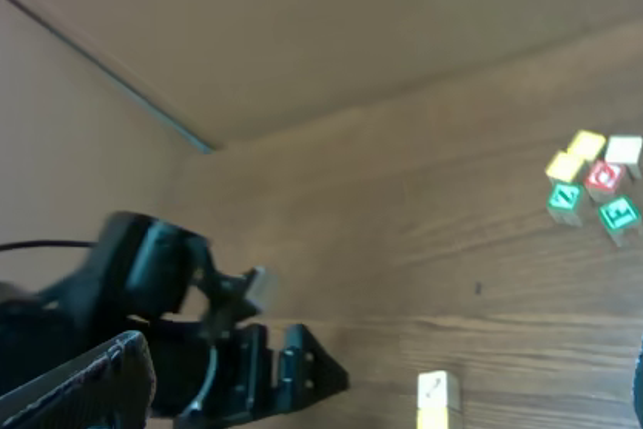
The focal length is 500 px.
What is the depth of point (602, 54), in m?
0.601
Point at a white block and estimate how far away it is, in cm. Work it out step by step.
Pixel: (437, 381)
Edge pixels: (418, 390), (460, 390)
Span in the image = 460 - 418 = 42 px
True span ≈ 3.8 cm
Distance = focal length * true span / span in the image = 500 * 3.8 / 42 = 45.2 cm
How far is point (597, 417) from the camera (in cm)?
39.6
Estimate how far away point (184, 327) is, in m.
0.378
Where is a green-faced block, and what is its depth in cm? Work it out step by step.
Pixel: (568, 196)
Edge pixels: (563, 223), (570, 185)
Span in the image = sqrt((570 - 563)^2 + (223 - 185)^2) = 39 px
True span ≈ 3.8 cm
Distance = focal length * true span / span in the image = 500 * 3.8 / 39 = 48.7 cm
